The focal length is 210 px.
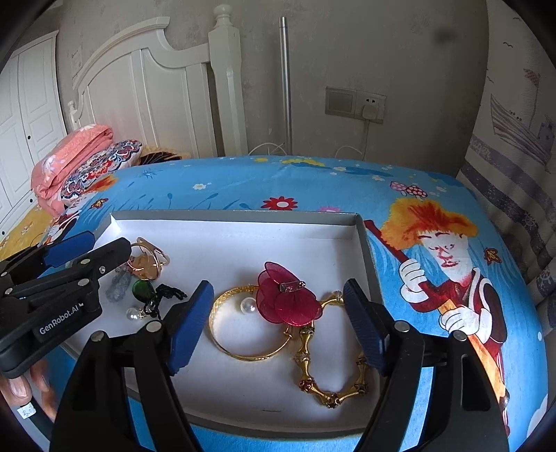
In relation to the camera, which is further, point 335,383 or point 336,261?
point 336,261

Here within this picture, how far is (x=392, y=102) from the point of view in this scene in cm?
47.3

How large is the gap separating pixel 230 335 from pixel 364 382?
0.322 feet

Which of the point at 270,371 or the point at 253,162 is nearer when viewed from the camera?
the point at 270,371

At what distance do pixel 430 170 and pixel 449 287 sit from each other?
566 millimetres

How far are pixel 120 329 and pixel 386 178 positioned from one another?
389 millimetres

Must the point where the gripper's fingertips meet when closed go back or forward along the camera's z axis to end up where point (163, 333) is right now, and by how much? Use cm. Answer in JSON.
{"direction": "back", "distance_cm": 6.4}

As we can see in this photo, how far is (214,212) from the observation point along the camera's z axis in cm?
20.2

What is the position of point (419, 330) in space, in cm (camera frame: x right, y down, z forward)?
(11.2, 8.1, 13.0)

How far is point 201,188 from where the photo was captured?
29.6cm

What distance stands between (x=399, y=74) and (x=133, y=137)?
3.710ft

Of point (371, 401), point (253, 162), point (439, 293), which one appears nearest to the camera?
point (371, 401)

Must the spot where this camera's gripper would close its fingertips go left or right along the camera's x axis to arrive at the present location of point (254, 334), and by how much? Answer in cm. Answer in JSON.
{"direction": "left", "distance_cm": 1.9}

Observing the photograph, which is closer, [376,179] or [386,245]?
[386,245]

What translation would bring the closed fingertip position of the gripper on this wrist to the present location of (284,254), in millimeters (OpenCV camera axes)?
(4, -15, 61)

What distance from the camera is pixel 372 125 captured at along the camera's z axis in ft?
1.773

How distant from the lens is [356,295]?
94 millimetres

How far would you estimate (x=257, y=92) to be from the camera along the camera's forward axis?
1.932 ft

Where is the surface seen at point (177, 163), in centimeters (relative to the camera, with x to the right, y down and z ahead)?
(-19.4, -12.7, 36.2)

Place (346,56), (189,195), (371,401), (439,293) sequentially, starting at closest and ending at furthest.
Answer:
(371,401), (439,293), (189,195), (346,56)

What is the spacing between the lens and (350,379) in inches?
4.33

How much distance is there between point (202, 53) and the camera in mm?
479

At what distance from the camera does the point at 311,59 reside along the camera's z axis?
1.542 feet

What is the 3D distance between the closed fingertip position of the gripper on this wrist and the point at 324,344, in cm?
5.2

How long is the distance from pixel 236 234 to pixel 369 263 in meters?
0.124

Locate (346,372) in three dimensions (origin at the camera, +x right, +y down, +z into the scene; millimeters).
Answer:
(45, 95, 114)

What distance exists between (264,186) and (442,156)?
600 millimetres
